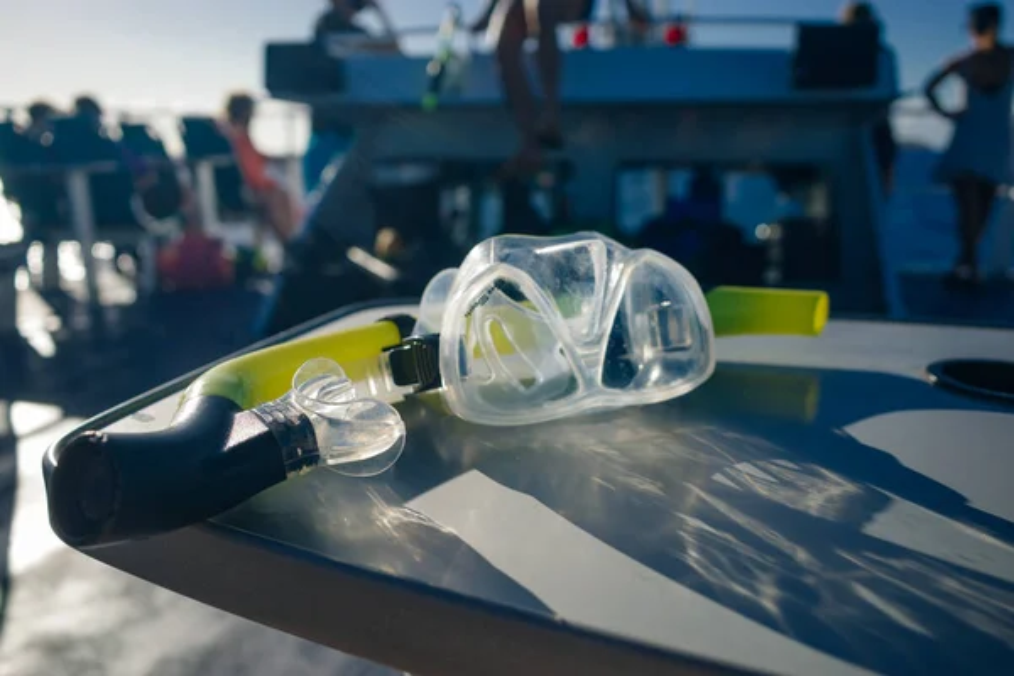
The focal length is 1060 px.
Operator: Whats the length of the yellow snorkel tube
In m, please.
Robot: 0.352 metres
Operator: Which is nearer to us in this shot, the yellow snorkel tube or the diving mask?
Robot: The yellow snorkel tube
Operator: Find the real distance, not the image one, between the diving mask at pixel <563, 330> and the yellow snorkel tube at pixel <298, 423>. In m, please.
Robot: 0.157 metres
